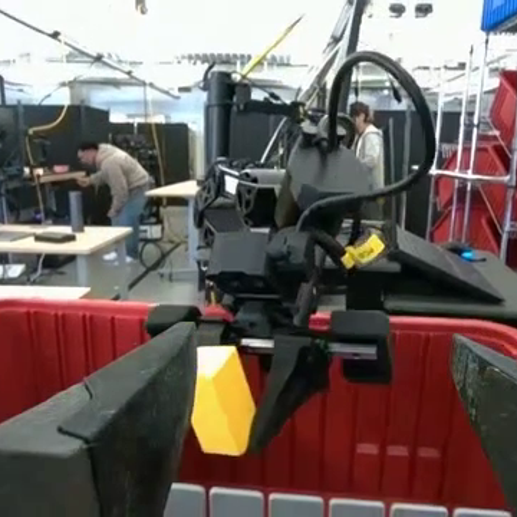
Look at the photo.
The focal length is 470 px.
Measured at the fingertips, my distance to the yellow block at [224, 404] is 19 centimetres.
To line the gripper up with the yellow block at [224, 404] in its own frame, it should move 4 centimetres to the left and 12 centimetres down.
